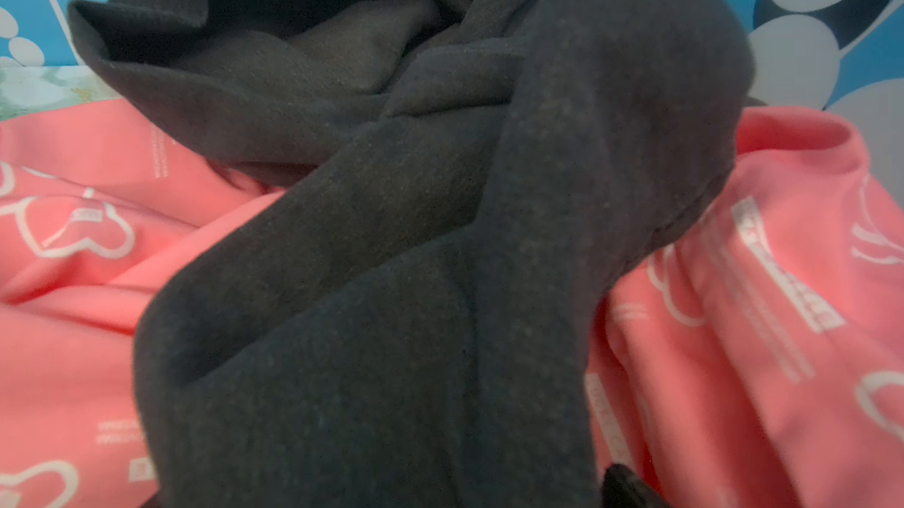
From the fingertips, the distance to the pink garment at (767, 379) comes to 3.4 in.
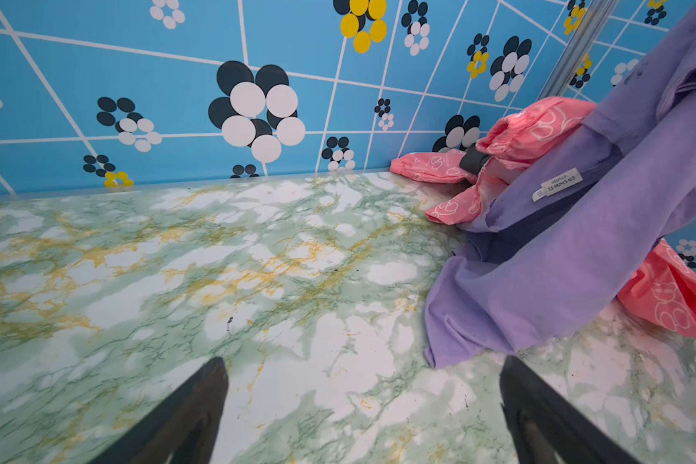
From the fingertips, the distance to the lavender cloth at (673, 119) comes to 12.2 in.
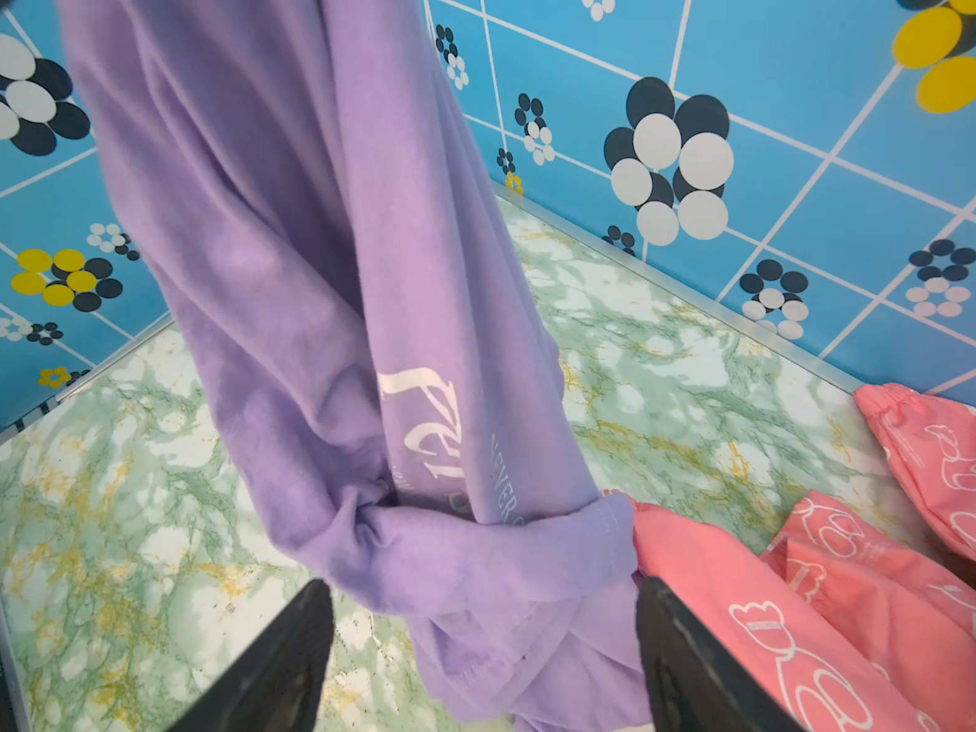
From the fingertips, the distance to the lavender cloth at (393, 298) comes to 3.0 in.
